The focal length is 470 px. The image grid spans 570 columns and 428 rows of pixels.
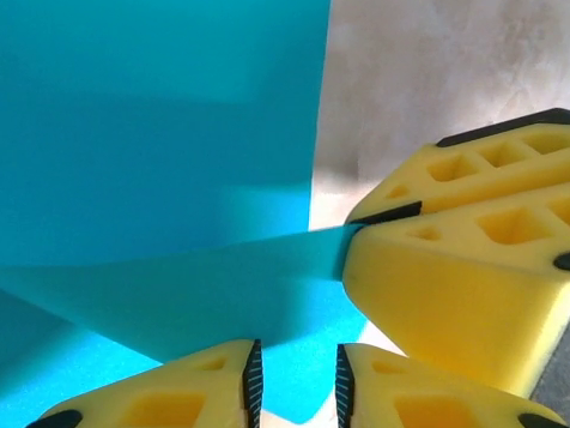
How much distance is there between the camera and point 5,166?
0.077 meters

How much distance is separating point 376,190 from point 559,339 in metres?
0.046

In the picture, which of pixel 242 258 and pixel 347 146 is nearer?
pixel 242 258

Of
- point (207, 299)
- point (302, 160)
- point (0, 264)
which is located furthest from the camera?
point (302, 160)

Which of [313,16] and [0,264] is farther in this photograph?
[313,16]

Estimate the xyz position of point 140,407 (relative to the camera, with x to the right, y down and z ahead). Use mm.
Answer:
(-22, 29, 72)

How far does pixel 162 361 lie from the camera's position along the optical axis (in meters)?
0.105

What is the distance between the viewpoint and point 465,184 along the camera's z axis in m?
0.098

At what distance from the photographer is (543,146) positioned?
108 mm

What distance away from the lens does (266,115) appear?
0.366ft

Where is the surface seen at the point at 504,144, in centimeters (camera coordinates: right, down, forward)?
(5.2, -1.6, 10.9)

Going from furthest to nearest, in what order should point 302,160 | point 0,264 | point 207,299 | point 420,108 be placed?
point 420,108, point 302,160, point 207,299, point 0,264

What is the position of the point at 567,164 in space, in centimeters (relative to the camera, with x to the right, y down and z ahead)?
(5.9, -1.0, 9.7)

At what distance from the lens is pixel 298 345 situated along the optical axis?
129mm

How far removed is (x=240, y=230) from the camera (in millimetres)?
118

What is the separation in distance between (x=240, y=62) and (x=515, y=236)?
0.066 meters

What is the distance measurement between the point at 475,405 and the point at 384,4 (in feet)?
0.346

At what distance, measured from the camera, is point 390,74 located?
0.463ft

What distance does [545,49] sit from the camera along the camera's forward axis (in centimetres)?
21.8

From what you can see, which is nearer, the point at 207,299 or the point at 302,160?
the point at 207,299

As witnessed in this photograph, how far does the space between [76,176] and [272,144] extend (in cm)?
4.8
